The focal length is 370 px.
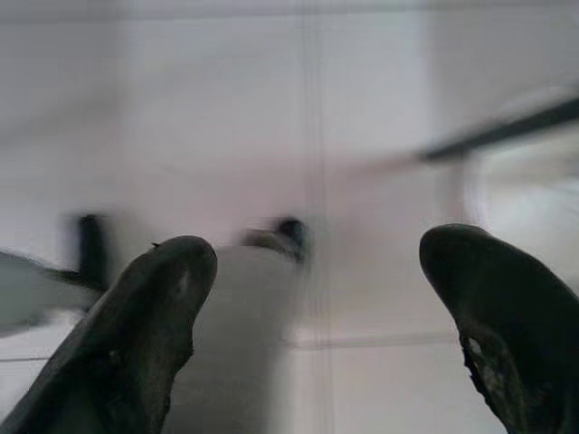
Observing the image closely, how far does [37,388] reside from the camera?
0.060 meters

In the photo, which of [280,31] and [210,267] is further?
[280,31]

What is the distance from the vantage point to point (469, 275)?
0.080 metres

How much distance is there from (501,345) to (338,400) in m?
0.615

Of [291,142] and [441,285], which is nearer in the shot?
[441,285]

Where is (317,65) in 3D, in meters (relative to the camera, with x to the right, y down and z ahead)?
(0.045, -0.237, 0.593)

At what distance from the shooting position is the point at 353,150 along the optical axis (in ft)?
1.958

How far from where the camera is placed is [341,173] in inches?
23.39

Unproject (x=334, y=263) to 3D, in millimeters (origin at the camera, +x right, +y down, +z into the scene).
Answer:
(74, 84, 605)

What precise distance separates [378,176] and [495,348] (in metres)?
0.542

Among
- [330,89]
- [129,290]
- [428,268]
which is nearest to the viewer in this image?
[129,290]

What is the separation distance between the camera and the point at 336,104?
0.589m

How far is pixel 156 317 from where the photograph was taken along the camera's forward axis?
7.1 centimetres

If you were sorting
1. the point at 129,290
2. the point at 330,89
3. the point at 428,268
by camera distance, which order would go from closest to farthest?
the point at 129,290
the point at 428,268
the point at 330,89

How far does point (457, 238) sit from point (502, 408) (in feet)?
0.119

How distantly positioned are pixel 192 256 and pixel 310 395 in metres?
0.602

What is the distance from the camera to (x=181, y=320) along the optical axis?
8.1 cm

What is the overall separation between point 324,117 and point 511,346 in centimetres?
55.3

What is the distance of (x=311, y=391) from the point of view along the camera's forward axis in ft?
2.005

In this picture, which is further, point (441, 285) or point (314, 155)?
point (314, 155)

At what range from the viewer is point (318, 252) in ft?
1.980

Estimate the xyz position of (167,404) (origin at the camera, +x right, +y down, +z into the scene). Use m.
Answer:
(-0.024, 0.038, 0.073)

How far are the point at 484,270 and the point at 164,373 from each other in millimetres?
69
